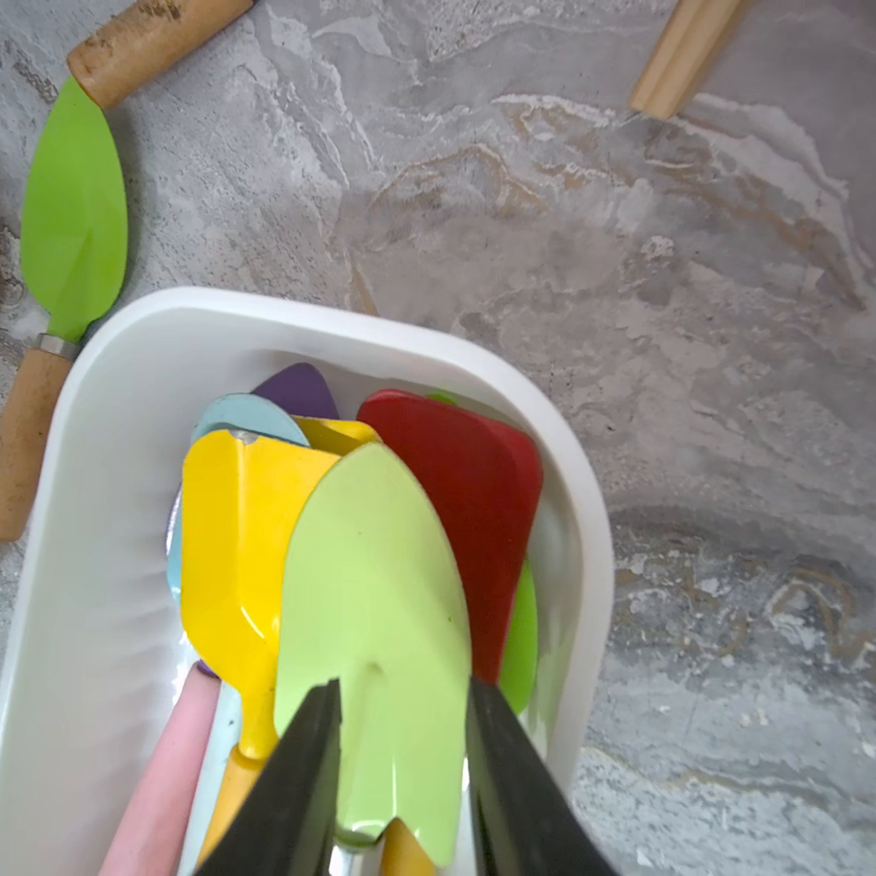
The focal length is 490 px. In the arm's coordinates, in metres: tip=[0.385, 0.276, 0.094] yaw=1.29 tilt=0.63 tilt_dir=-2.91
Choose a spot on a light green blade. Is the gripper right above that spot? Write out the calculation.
Light green blade: at (374, 625)
Where the gripper would land: (450, 657)
Gap right in the picture: about -0.021 m
Gap up in the picture: about 0.005 m
Picture right, in the arm's axes = (cos(yaw), sin(yaw)) = (cos(1.29), sin(1.29)) = (0.277, 0.961)
Picture up, in the arm's axes = (-sin(yaw), cos(yaw)) = (-0.961, 0.277)
Move = gap right * picture right + gap up * picture up = -0.021 * (0.277, 0.961) + 0.005 * (-0.961, 0.277) = (-0.011, -0.019) m
Target = tip + move = (0.385, 0.276) + (-0.011, -0.019) = (0.374, 0.257) m
Distance to move = sqrt((-0.011)^2 + (-0.019)^2) = 0.022 m
Lined up (within 0.02 m)? 0.022 >= 0.02, so no
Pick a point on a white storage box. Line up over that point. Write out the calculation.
White storage box: at (97, 646)
Where the gripper would land: (450, 657)
Gap right in the picture: about -0.129 m
Gap up in the picture: about -0.014 m, ignoring height (the point only appears above the landing spot because of the viewpoint)
Picture right, in the arm's axes = (cos(yaw), sin(yaw)) = (cos(1.29), sin(1.29)) = (0.277, 0.961)
Picture up, in the arm's axes = (-sin(yaw), cos(yaw)) = (-0.961, 0.277)
Move = gap right * picture right + gap up * picture up = -0.129 * (0.277, 0.961) + (-0.014) * (-0.961, 0.277) = (-0.022, -0.128) m
Target = tip + move = (0.385, 0.276) + (-0.022, -0.128) = (0.363, 0.148) m
Distance to move = sqrt((-0.022)^2 + (-0.128)^2) = 0.130 m
Already lined up (within 0.02 m)? 0.130 >= 0.02, so no
